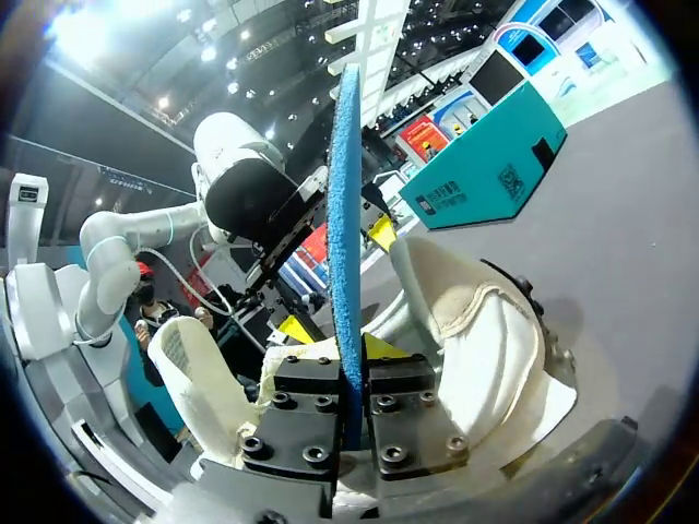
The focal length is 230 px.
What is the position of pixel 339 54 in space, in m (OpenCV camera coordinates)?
(-0.428, -5.413, 4.630)

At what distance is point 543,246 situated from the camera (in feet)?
0.58

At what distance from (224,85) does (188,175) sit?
8.643 ft

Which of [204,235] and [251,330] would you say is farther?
[251,330]

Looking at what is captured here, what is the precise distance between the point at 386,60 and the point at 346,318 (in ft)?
26.22

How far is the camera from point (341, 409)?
0.07 m

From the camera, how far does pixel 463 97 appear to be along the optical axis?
567.7cm

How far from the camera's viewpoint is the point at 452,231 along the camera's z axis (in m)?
0.46

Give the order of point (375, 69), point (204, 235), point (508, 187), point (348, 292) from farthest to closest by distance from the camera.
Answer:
point (375, 69), point (204, 235), point (508, 187), point (348, 292)

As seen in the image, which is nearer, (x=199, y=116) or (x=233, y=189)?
(x=233, y=189)

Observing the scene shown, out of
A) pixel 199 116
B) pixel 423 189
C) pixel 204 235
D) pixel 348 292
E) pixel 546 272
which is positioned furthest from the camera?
pixel 199 116

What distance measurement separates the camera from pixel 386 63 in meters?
5.45

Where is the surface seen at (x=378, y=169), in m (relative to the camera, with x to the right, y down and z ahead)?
(0.785, -2.717, 7.347)

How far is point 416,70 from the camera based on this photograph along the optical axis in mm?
5961

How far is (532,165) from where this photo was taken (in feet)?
0.89

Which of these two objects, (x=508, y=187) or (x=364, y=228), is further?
(x=508, y=187)

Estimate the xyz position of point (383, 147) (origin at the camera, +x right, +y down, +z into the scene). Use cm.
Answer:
(97.3, -346.4, 717.2)

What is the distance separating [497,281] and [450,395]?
1.86 inches

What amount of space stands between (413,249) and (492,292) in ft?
0.13

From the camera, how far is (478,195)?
316mm

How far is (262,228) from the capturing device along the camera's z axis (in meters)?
0.20

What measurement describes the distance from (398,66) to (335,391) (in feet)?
27.87

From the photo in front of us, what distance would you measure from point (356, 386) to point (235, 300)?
2334 millimetres
